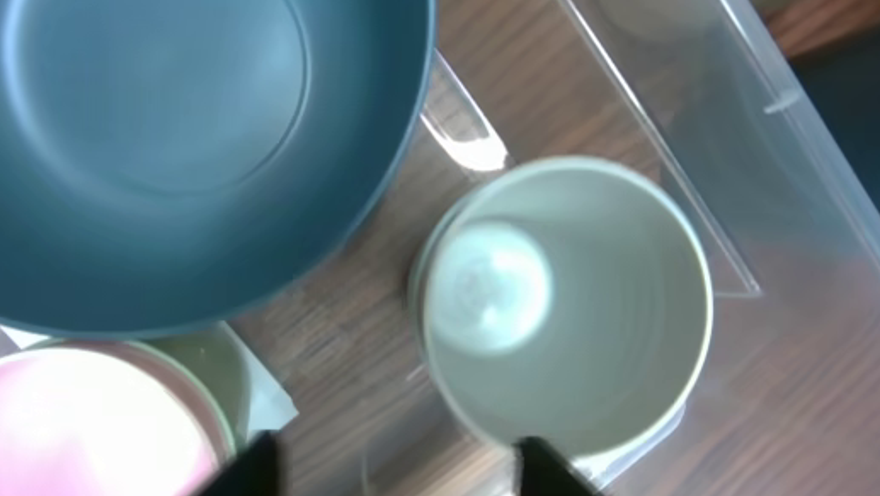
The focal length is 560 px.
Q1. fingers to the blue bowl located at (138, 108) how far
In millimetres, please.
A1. about 165 millimeters

